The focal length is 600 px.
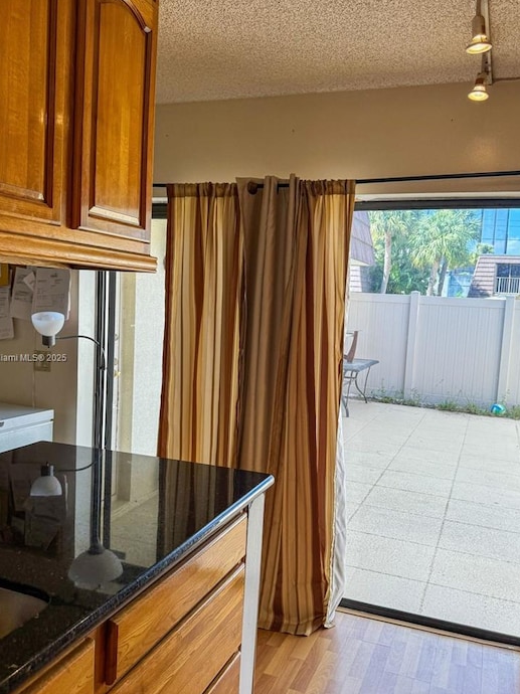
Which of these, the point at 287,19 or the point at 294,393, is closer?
the point at 287,19

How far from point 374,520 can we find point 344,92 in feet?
6.88

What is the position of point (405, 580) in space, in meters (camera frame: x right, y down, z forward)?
(0.73, 1.17, 3.00)

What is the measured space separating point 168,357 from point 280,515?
947 millimetres

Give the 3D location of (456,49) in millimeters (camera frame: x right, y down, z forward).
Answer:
(744, -1128, 2309)

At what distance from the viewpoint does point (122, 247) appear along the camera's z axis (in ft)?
5.74

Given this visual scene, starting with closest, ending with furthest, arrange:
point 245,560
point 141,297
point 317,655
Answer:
point 245,560, point 317,655, point 141,297

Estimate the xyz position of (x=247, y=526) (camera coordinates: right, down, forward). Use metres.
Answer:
(-0.04, 0.58, 1.95)

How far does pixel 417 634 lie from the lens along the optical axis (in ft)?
9.28

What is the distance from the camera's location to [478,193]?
103 inches

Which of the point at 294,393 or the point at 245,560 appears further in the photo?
the point at 294,393

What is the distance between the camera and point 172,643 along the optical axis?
58.8 inches

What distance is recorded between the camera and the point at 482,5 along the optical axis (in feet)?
6.24

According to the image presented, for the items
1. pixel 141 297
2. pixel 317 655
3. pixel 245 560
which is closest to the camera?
pixel 245 560

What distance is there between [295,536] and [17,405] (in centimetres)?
164

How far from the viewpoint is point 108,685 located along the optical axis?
1.25m

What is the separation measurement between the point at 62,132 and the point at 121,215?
308 mm

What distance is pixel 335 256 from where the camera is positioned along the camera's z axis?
2.75m

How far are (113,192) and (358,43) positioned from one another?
1.23 meters

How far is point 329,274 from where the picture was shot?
275cm

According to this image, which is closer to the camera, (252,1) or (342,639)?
(252,1)

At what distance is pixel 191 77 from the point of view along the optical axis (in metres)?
2.74

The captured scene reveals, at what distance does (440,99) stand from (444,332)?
1.05 metres
